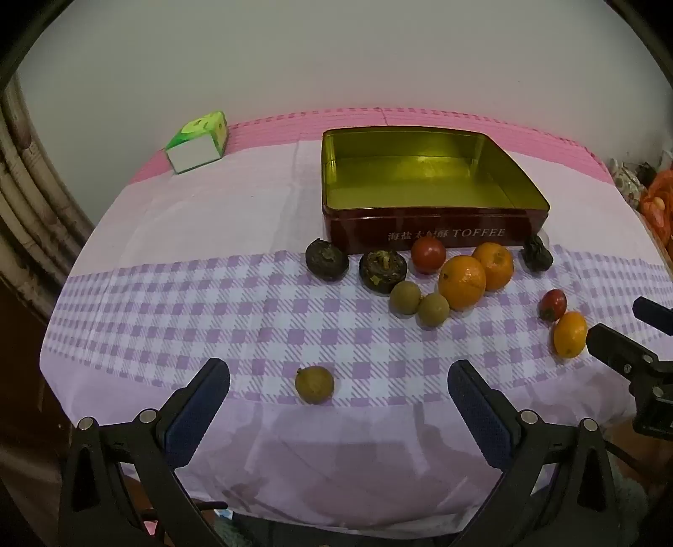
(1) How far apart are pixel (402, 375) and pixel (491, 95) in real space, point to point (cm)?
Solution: About 61.2 centimetres.
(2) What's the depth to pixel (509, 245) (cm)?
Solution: Roughly 23.0 centimetres from the viewpoint.
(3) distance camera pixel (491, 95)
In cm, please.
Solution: 38.3 centimetres from the camera.
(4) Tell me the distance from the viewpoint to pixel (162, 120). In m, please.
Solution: I'd say 0.433 metres.
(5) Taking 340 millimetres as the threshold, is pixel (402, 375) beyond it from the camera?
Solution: No
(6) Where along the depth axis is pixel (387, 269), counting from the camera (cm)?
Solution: 20.1 centimetres or so.
